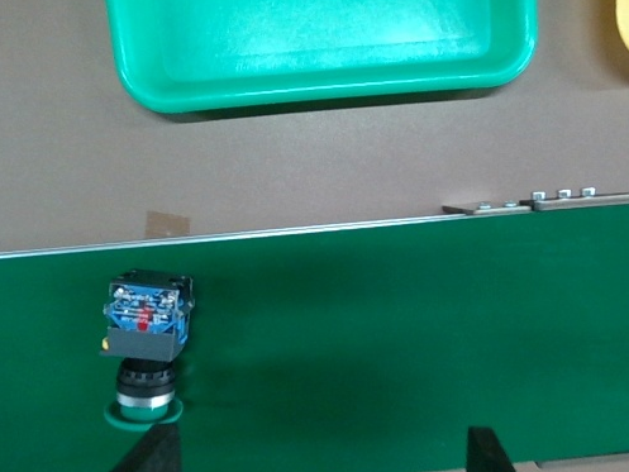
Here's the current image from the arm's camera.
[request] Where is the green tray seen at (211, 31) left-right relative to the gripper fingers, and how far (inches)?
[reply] Roughly 3.2 inches to the left.
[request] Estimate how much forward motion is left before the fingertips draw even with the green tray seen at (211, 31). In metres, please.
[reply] 0.169 metres ahead.
